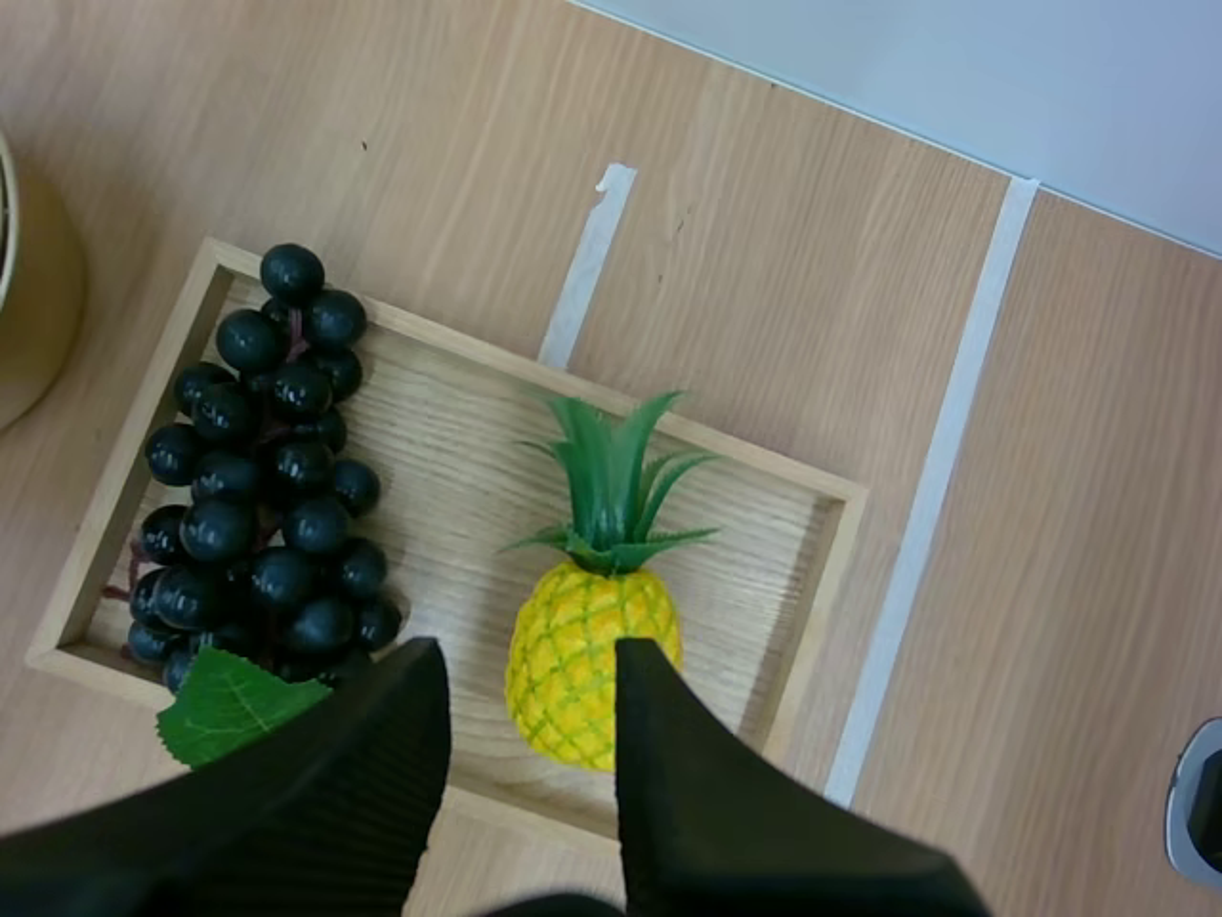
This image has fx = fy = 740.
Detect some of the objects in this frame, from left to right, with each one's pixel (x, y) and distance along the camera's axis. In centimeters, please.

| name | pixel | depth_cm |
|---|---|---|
| beige round container | [42, 270] | 24.6 |
| black grape bunch | [264, 562] | 22.6 |
| wooden tray | [440, 413] | 28.2 |
| yellow toy pineapple | [560, 671] | 22.7 |

